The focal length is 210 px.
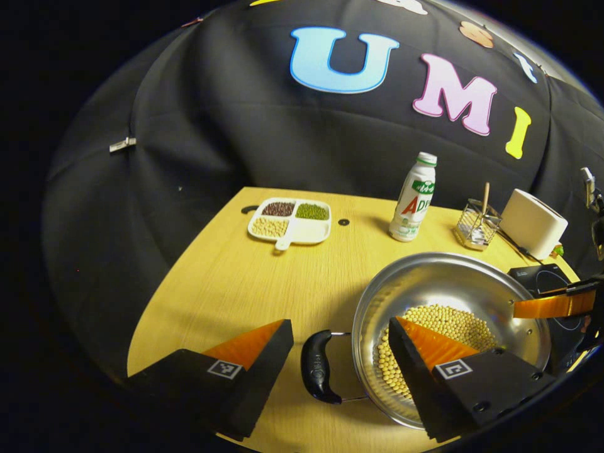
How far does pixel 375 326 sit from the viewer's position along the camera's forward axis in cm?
20.3

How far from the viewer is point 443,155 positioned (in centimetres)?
54.2

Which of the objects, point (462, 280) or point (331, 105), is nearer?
point (462, 280)

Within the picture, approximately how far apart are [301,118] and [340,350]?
60.9 centimetres

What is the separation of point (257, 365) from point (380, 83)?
71.3cm

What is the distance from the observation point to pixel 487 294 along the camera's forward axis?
0.193m

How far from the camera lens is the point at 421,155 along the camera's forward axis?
299 mm

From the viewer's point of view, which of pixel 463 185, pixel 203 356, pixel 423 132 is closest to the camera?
pixel 203 356

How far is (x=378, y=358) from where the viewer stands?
0.568 ft

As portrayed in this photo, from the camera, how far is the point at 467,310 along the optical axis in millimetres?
208

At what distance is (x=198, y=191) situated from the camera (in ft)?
1.976

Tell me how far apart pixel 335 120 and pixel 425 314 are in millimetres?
590

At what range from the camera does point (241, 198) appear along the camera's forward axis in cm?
52.6

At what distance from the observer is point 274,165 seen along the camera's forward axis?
579mm

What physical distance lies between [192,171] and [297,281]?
21.04 inches

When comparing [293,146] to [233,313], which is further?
[293,146]

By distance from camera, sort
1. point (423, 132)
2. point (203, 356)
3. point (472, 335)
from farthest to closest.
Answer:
point (423, 132) > point (472, 335) > point (203, 356)

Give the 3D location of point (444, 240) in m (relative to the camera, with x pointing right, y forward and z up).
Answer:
(0.335, 0.390, -0.038)

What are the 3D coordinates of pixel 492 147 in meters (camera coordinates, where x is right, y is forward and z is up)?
(0.725, 0.464, 0.375)

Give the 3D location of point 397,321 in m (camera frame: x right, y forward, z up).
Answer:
(0.070, 0.127, -0.084)

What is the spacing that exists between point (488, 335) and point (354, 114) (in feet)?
2.230

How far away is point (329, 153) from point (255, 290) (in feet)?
1.611

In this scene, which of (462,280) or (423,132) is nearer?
(462,280)
